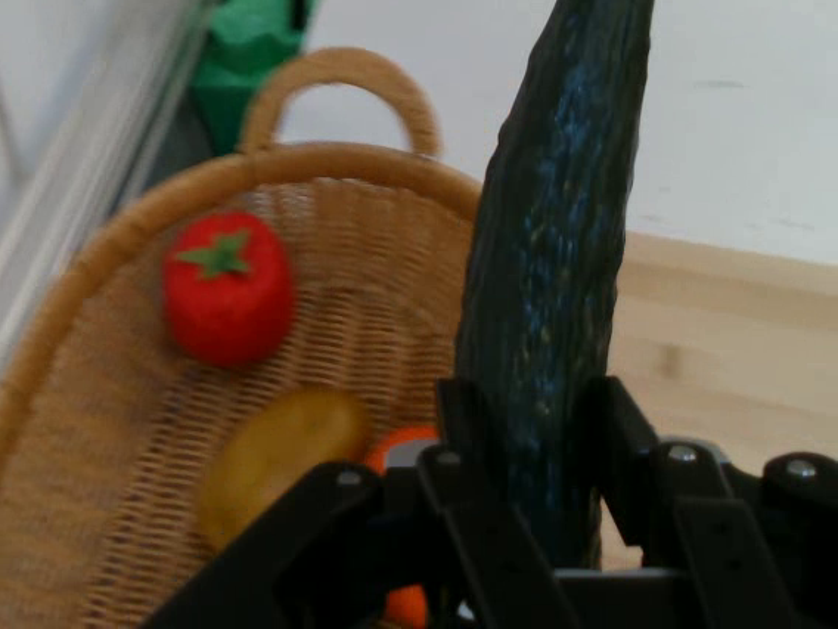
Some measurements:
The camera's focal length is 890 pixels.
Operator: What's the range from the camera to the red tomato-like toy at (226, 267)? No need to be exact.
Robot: 44 centimeters
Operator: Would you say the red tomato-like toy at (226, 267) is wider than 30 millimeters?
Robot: yep
